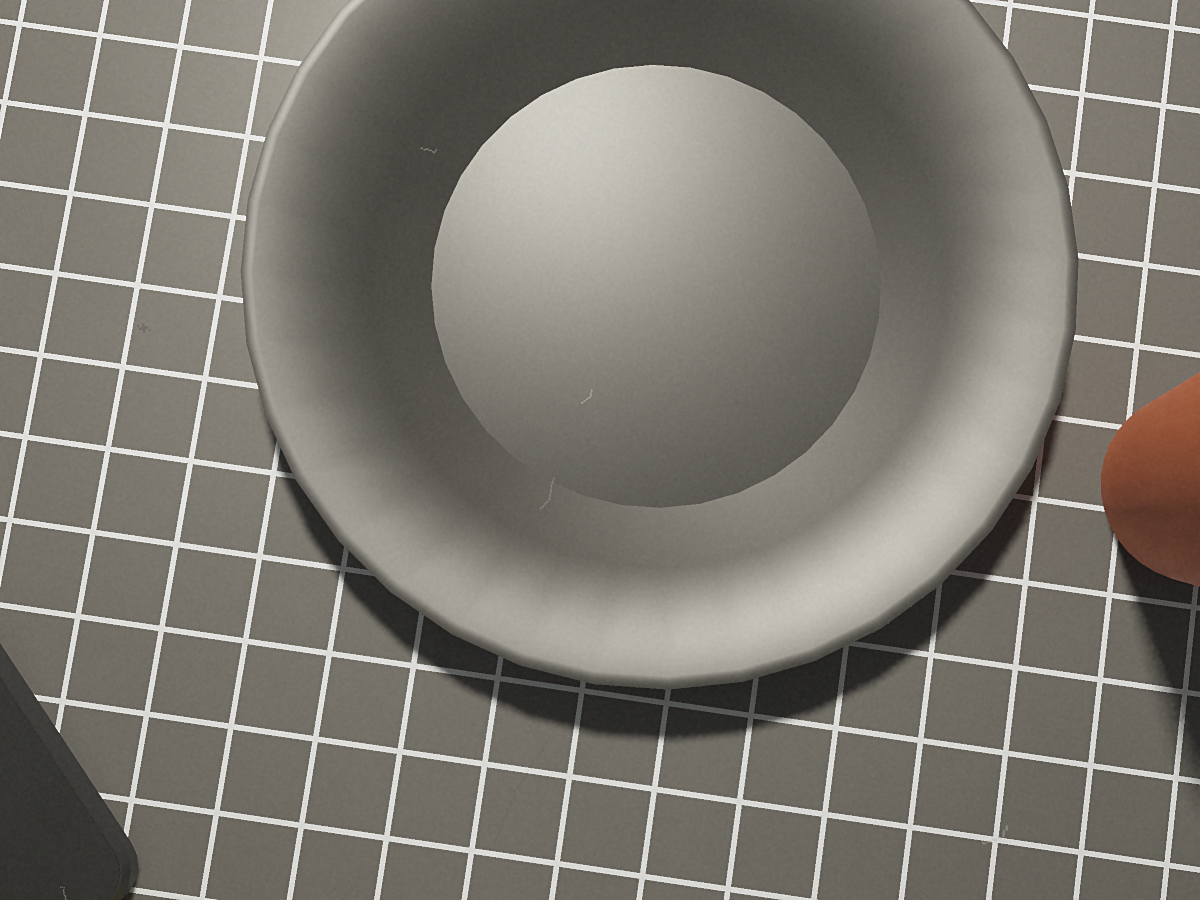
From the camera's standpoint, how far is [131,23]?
13.42 inches

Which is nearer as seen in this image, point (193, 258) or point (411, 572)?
point (411, 572)

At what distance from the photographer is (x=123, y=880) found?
1.031 feet

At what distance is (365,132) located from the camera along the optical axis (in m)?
0.32

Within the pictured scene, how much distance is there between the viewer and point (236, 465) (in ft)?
1.08

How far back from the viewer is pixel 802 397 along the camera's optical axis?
1.077 feet

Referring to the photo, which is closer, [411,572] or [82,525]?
[411,572]

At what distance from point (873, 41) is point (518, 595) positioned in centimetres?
16.4

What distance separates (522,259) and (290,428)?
73 millimetres

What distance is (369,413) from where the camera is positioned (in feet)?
1.04

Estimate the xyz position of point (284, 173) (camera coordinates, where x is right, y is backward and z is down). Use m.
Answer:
(-0.077, -0.315, -0.067)

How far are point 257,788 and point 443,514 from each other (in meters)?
0.08

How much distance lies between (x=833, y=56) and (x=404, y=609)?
0.18 meters

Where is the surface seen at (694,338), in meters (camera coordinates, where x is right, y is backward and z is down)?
(0.024, -0.330, -0.028)

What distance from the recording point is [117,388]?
33.2cm

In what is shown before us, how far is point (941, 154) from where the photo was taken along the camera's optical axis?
12.79 inches
